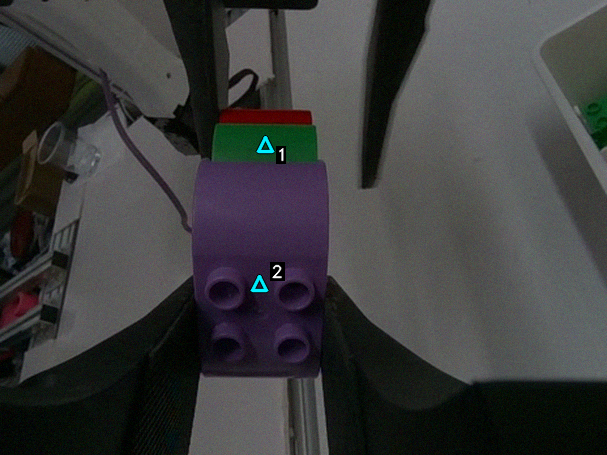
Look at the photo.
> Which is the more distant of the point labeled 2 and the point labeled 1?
The point labeled 1
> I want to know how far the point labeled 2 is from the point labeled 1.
4.9 centimetres
